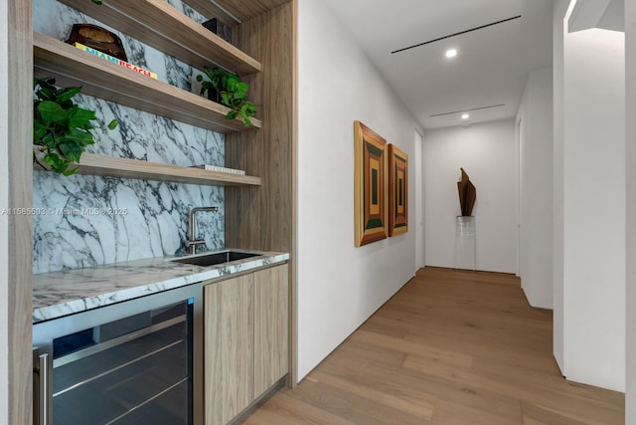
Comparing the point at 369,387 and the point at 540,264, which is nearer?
the point at 369,387

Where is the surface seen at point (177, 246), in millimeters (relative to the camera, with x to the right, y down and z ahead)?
(-836, 201, 1744)

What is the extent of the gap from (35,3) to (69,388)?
57.8 inches

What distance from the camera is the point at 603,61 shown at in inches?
70.9

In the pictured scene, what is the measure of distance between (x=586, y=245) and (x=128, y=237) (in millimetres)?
2696

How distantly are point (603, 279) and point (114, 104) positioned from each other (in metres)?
2.97

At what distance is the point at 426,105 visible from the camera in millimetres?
4348

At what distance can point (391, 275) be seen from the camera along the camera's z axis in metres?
3.69

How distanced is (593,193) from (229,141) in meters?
2.39

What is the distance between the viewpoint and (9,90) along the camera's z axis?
0.74m

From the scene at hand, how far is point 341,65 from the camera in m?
2.43

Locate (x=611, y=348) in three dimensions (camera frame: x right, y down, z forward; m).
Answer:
(1.85, 0.86, 1.85)

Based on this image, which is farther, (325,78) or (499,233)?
(499,233)

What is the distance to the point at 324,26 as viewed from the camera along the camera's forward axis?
2.18 m

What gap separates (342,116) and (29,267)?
2142mm

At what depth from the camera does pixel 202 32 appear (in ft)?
4.90

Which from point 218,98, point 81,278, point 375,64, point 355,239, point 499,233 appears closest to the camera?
point 81,278

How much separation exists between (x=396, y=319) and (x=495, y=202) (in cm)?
344

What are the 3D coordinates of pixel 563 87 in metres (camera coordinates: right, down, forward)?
(1.61, -0.82, 1.93)

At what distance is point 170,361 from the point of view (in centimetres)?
119

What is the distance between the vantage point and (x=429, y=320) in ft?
9.77

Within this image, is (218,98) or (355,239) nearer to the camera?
(218,98)

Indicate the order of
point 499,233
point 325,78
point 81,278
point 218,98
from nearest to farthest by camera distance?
point 81,278
point 218,98
point 325,78
point 499,233
